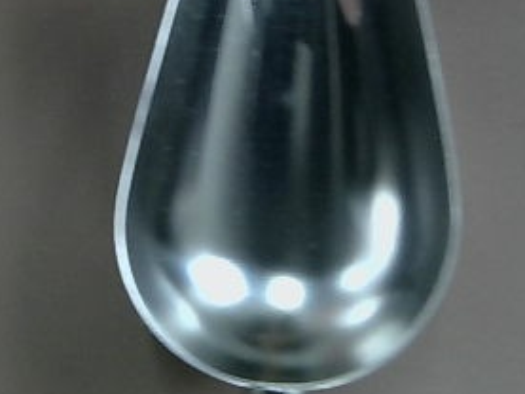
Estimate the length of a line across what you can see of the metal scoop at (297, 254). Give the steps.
Physical size ≈ 9.9 cm
Endpoints: (116, 254), (453, 254)
Apparent size = 453 - 116 = 337 px
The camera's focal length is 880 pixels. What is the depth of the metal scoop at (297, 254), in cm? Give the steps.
Depth = focal length · physical size / apparent size = 880 · 9.9 / 337 = 25.9 cm
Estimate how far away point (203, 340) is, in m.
0.25
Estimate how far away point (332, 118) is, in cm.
25.7
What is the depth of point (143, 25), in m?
0.30
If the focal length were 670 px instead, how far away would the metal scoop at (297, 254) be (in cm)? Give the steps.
Depth = focal length · physical size / apparent size = 670 · 9.9 / 337 = 19.7 cm
